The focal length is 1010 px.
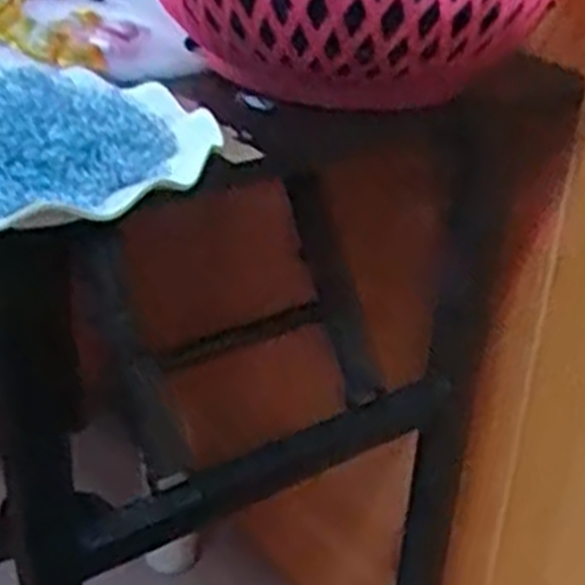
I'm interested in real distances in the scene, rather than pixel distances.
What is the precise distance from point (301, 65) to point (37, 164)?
0.616ft

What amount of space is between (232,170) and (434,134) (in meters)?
0.19

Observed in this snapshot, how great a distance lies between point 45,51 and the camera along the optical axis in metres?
0.64

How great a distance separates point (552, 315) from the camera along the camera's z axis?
820 millimetres

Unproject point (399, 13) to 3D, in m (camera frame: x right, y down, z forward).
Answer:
(0.058, -0.150, 0.554)

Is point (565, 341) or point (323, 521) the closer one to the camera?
point (565, 341)

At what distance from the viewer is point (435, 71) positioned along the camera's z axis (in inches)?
23.43

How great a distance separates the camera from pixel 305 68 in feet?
1.92

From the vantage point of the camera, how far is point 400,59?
0.58 metres

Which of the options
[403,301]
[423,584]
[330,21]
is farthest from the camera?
[423,584]

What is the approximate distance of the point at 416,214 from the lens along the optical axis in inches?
28.08

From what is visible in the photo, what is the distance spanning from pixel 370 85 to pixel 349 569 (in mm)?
762

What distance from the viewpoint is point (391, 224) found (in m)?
0.71

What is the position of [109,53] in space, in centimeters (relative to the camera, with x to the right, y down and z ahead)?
(-11.6, -15.2, 66.7)

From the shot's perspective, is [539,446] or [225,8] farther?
[539,446]

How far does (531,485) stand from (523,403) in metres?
0.09

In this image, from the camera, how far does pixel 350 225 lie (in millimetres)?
700

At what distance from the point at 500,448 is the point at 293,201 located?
0.34 meters

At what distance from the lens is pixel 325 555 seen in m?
1.22

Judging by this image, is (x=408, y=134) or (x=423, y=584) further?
(x=423, y=584)

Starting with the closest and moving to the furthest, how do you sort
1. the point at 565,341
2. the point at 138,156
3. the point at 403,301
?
the point at 138,156 → the point at 403,301 → the point at 565,341

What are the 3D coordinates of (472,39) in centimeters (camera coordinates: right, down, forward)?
(10.3, -14.3, 58.0)

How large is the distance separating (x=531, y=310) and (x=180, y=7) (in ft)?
1.27
